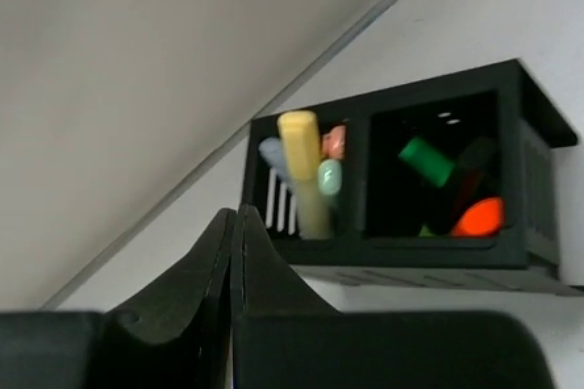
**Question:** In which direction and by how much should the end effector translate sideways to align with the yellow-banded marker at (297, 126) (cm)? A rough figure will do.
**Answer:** Just about 3 cm to the right.

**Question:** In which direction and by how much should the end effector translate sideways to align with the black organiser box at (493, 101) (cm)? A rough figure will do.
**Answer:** Just about 13 cm to the right.

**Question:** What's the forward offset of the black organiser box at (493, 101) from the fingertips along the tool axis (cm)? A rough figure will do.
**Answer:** Roughly 11 cm ahead of the tips.

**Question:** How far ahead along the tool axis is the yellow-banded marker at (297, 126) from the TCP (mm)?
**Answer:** About 137 mm along the axis.

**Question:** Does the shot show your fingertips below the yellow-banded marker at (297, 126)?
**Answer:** Yes.

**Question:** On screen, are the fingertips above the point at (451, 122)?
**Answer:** No.

